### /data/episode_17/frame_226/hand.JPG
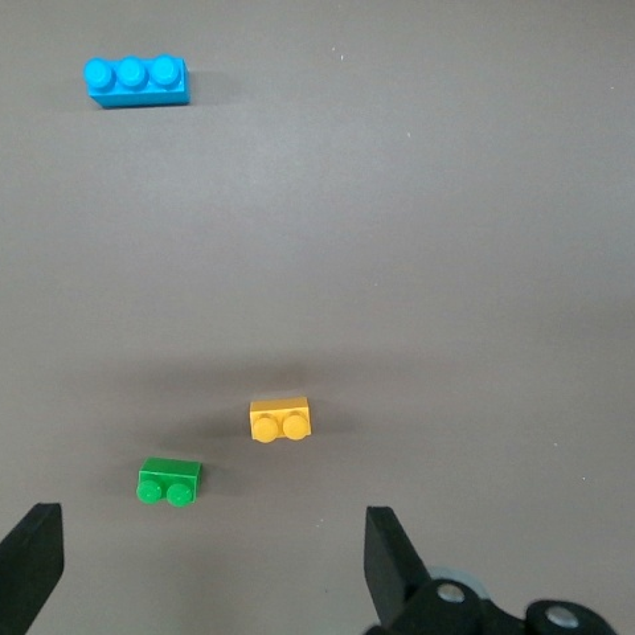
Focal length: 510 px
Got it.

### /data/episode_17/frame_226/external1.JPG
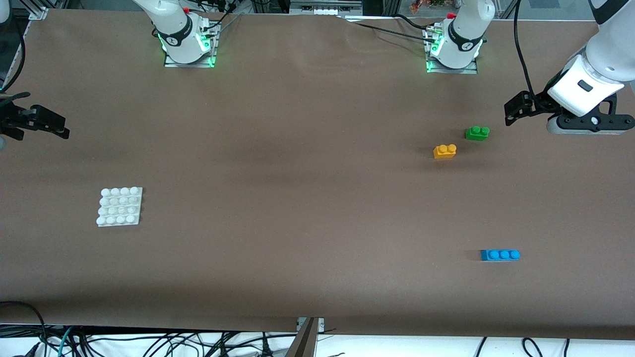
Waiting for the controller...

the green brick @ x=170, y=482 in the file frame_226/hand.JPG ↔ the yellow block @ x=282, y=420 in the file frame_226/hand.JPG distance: 0.13 m.
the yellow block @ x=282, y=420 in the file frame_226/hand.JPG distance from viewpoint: 0.54 m.
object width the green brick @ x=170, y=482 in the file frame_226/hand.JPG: 0.06 m.
